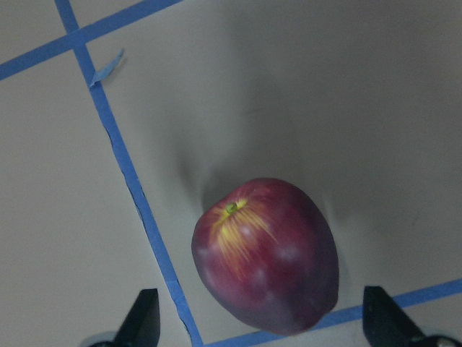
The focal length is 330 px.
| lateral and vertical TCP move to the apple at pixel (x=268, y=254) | 5 mm right, 18 mm up |
